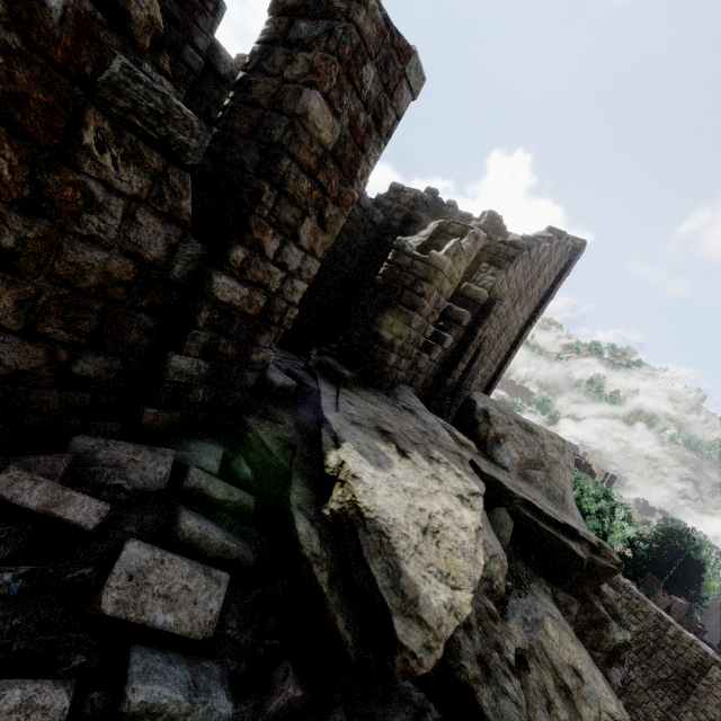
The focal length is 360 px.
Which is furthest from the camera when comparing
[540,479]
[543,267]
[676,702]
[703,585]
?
[703,585]

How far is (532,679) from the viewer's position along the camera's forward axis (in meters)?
4.90

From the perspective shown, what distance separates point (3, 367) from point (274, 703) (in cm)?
345

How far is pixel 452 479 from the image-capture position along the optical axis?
5.81m

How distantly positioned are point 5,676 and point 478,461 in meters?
10.5

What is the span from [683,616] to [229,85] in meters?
56.0

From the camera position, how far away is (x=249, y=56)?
4.01m

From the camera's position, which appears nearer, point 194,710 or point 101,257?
point 194,710

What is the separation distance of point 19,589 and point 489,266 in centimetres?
1280

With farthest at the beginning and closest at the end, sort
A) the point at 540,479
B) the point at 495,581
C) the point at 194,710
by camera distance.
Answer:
the point at 540,479 → the point at 495,581 → the point at 194,710

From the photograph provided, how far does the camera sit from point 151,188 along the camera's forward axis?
312cm

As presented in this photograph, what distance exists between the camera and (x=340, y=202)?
444cm

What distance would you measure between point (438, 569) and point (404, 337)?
504 centimetres

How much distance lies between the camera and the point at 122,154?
2846 millimetres

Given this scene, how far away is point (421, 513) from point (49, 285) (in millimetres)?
4218

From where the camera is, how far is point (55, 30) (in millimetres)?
2277

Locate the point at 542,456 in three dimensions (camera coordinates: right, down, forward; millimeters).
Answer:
(6880, 3643, 13633)

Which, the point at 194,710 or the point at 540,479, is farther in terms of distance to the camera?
the point at 540,479

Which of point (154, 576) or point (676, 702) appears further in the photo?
point (676, 702)

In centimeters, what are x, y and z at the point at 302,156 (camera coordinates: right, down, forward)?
(-60, -210, 371)

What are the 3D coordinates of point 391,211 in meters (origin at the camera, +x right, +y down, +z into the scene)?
(1.25, -6.04, 14.59)

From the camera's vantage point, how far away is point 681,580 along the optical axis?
38.6m

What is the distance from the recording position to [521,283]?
15.0 metres
